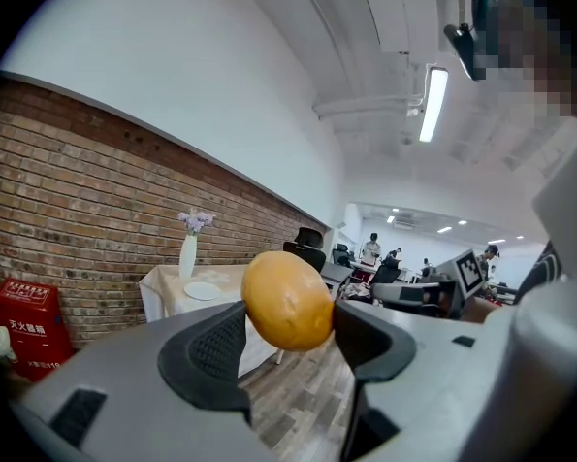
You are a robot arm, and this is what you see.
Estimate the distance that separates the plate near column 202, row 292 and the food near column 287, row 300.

around 0.63 m

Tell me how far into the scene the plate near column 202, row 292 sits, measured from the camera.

around 0.55 m

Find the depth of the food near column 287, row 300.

around 0.08 m

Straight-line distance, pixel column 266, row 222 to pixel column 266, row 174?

around 0.52 m

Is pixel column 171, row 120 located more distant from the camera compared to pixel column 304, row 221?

nope

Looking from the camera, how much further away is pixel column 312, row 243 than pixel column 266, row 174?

around 0.30 m

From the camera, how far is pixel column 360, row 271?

around 3.16 m

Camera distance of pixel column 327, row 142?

around 2.21 m

